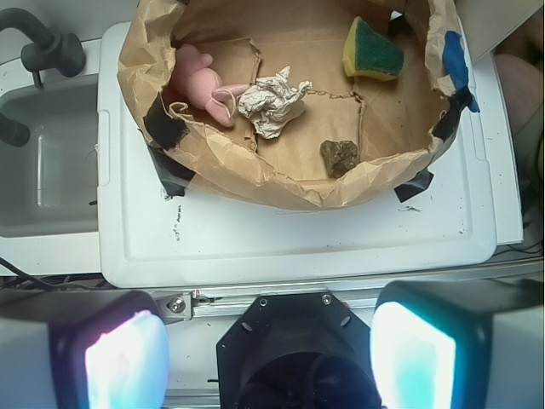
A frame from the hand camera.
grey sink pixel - (x=48, y=166)
